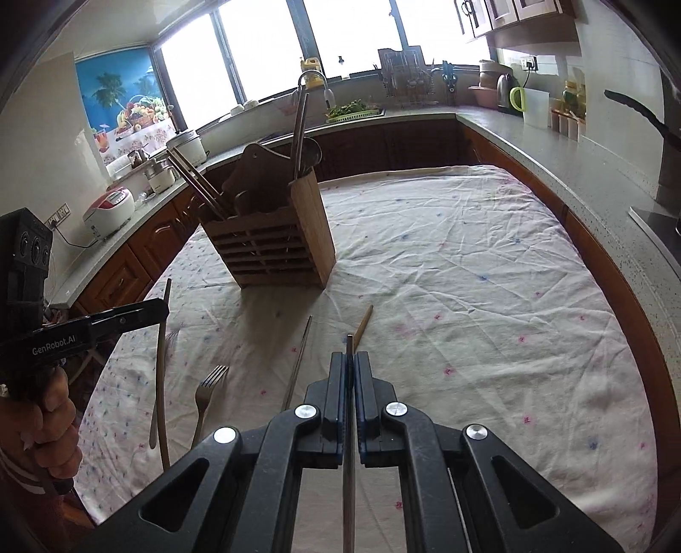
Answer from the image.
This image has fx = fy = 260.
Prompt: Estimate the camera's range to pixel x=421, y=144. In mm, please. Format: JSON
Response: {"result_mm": 1091}

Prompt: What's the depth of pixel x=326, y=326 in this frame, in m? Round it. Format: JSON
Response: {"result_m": 0.28}

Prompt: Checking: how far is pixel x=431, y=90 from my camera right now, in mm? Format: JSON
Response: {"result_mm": 1143}

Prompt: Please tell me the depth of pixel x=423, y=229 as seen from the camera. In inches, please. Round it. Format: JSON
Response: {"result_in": 15}

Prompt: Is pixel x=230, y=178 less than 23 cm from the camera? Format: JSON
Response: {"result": false}

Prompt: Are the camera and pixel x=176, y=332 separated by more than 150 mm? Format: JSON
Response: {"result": true}

